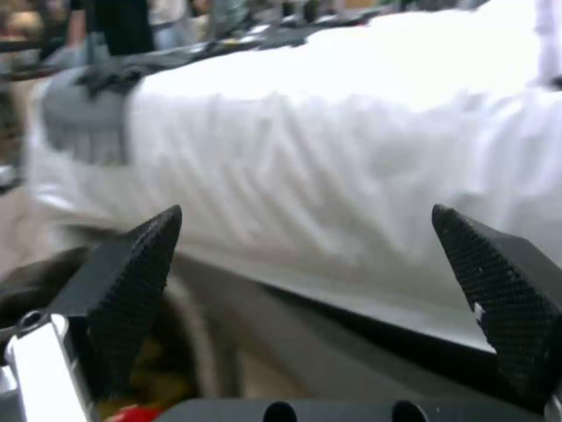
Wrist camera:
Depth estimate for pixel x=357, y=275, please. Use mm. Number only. 415
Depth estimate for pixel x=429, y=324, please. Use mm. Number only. 385
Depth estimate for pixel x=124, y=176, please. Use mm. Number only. 689
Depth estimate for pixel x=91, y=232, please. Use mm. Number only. 1038
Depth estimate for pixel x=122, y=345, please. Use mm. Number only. 81
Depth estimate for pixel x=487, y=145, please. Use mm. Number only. 296
